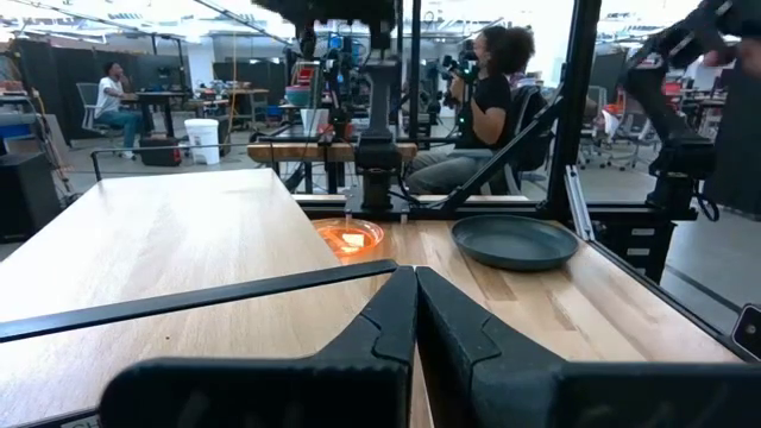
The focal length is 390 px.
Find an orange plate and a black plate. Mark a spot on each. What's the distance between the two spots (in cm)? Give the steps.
Orange plate: pixel (352, 235), depth ≈ 67.6 cm
Black plate: pixel (514, 243), depth ≈ 66.3 cm
Difference across the image ≈ 28.0 cm
Depth difference = 67.6 − 66.3 = 1.3 cm
Total distance = √(difference across the image² + depth difference²) = √(28.0² + 1.3²) = 28.0 cm
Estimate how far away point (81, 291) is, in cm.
20.3
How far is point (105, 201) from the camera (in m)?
0.37
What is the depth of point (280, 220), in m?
0.32
